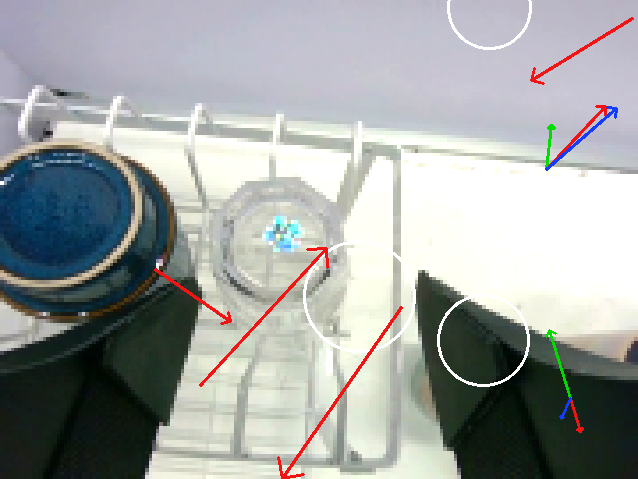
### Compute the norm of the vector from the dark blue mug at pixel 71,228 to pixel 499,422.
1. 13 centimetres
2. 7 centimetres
1

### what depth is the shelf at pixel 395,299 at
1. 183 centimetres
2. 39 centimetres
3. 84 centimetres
2

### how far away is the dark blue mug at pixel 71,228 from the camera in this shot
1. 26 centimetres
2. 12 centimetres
2

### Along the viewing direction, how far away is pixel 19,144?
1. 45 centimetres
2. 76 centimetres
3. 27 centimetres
1

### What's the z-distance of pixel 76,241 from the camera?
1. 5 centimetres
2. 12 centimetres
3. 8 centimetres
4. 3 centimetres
2

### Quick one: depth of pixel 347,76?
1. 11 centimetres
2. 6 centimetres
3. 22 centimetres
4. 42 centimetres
4

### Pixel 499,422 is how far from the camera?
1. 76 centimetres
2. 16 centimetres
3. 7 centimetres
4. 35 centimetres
3

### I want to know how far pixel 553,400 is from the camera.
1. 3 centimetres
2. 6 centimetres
2

